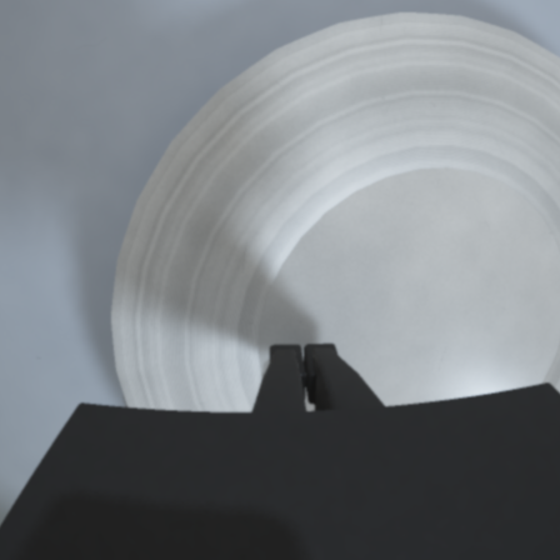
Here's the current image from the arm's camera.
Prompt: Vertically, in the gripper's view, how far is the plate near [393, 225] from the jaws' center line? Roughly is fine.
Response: Offset is 0.05 m up.

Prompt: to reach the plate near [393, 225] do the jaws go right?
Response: yes

